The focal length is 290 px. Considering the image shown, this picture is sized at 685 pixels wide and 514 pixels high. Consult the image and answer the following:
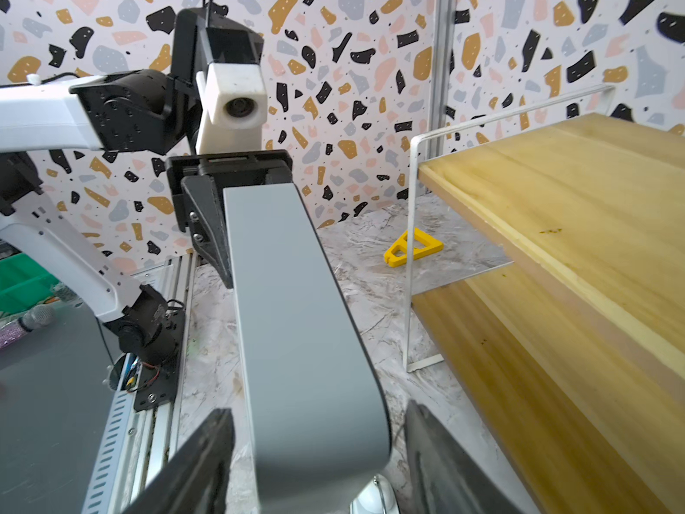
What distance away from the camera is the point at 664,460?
249 millimetres

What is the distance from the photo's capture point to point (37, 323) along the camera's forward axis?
0.632 metres

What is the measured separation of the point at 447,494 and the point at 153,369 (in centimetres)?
60.9

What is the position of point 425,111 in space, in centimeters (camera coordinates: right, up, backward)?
(21.8, 36.6, -80.1)

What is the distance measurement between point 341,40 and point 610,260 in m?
0.677

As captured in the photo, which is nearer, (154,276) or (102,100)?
(102,100)

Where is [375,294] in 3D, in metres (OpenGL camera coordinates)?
(0.067, -0.072, -0.621)

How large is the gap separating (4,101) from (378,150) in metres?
0.722

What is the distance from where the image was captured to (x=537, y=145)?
0.280 m

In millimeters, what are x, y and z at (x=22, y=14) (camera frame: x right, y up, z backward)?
(-573, 404, -473)

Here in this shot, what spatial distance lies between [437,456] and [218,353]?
0.562 metres

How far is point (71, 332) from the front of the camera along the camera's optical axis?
2.061 ft

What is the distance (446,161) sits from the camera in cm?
28.0

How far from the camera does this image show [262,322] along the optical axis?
0.102 m

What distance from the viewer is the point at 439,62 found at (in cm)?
72.1

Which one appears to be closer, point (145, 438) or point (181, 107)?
point (181, 107)

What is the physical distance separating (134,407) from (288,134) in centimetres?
62.6

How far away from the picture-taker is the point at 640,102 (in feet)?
1.390

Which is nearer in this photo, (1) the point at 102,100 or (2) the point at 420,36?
(1) the point at 102,100

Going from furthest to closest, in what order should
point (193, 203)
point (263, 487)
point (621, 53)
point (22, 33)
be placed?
point (22, 33), point (621, 53), point (193, 203), point (263, 487)

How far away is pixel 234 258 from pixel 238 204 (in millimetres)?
37

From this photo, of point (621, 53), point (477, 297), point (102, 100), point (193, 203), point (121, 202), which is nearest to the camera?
point (193, 203)

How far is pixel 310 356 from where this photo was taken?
0.097 m
